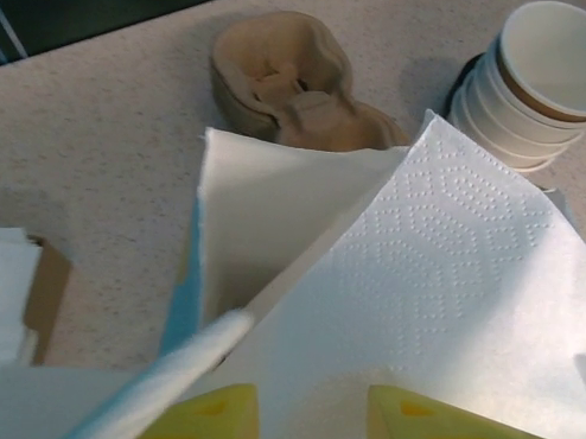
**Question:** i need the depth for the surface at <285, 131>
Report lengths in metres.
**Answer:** 0.347 m

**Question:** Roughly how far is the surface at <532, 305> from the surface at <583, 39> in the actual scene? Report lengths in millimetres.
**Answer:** 278 mm

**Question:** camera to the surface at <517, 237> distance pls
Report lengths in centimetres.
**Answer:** 11.1 cm

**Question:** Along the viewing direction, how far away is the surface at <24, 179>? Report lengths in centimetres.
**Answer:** 40.8 cm

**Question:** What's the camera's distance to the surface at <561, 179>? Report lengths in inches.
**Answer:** 18.4 in

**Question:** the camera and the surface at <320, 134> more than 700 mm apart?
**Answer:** no

